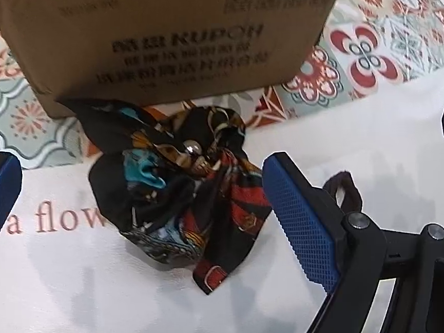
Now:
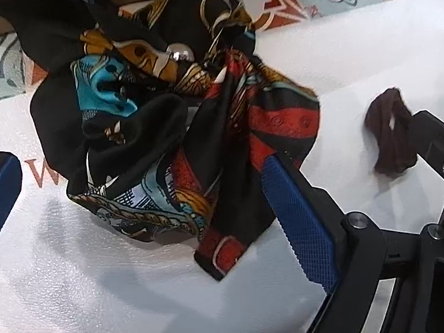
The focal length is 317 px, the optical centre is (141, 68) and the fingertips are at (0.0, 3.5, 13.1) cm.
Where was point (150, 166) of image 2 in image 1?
[171, 216]
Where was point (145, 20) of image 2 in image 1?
[172, 125]
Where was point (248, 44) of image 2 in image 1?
[238, 141]
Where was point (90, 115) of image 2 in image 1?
[133, 184]
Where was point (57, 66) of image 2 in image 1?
[112, 151]
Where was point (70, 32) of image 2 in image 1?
[123, 130]
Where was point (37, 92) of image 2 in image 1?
[94, 164]
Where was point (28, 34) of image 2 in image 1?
[90, 126]
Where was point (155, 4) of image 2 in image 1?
[179, 114]
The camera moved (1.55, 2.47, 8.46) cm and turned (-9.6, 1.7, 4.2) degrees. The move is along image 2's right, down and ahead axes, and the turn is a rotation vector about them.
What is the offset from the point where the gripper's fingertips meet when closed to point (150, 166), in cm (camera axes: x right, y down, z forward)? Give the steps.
Same point in image 1: (171, 216)
Lens distortion: too large to triangulate
Depth by eye ≈ 11.4 cm
Right of the camera = (x - centre x) · depth / focal length = (150 - 141) · 11.4 / 317 = 0.3 cm
Down from the camera = (y - centre y) · depth / focal length = (166 - 68) · 11.4 / 317 = 3.5 cm
Offset = (right, down, depth) - fingertips = (0.3, 3.5, 11.4) - (0.0, 3.5, 13.1) = (0.3, 0.0, -1.7) cm
Would closing now pinch that exact spot? yes
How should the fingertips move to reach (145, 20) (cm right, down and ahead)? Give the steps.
Same point in image 1: (172, 125)
Lens distortion: small
Corrected for the turn = (172, 125) rotated by (9.6, -1.7, -4.2) degrees = (164, 69)
Shift in y = 69 - 20 = 49 px
Pixels from centre = 69 - 68 = 1 px
Depth = (focal length · move down - pixels from centre · move ahead) / shift = (317 · 2.47 - 1 · 8.46) / 49 = (782.99 - 8.46) / 49 = 774.53 / 49 = 15.8 cm
Right of the camera = (x - centre x) · depth / focal length = (145 - 141) · 15.8 / 317 = 0.2 cm
Down from the camera = (y - centre y) · depth / focal length = (20 - 68) · 15.8 / 317 = -2.4 cm
Offset = (right, down, depth) - fingertips = (0.2, -2.4, 15.8) - (0.0, 3.5, 13.1) = (0.2, -5.9, 2.7) cm
Would closing now pinch that exact spot? no
